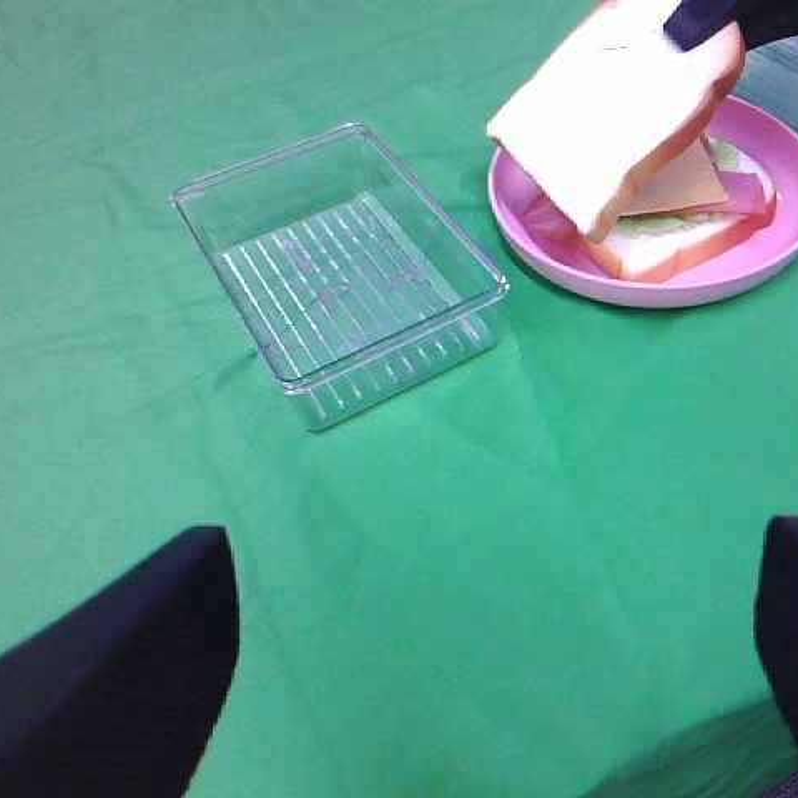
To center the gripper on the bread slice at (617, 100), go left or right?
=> For the bread slice at (617, 100), it's right.
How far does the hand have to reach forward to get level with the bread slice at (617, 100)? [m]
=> 0.350m ahead.
